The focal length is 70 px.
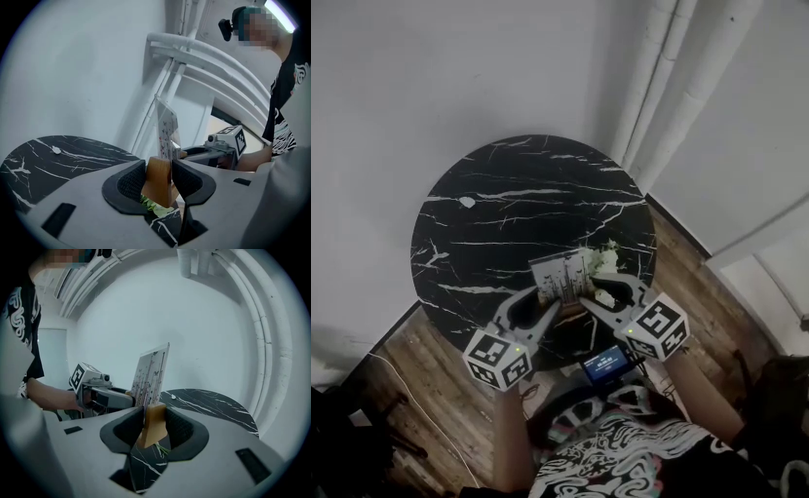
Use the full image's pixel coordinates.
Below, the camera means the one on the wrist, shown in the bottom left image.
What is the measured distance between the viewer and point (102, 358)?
0.998 metres

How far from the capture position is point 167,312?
614 mm

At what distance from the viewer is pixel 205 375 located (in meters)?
0.617

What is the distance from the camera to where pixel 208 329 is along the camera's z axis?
20.85 inches

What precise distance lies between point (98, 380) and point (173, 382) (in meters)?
0.666

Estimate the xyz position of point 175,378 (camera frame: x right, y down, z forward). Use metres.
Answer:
(0.193, 0.061, 0.719)

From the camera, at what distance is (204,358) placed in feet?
1.963

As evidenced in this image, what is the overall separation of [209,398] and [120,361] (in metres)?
1.006

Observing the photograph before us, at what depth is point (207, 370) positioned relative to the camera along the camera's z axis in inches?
23.77

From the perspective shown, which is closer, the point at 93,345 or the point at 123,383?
the point at 123,383

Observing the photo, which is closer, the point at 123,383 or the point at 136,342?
the point at 136,342

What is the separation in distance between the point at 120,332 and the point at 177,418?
1049 millimetres

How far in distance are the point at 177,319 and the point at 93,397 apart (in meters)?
0.816

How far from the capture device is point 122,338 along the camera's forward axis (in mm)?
828

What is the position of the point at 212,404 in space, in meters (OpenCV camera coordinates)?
(0.374, 0.210, 0.391)

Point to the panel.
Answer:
(151, 376)

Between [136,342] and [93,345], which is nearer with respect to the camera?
[136,342]

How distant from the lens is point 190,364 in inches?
25.60
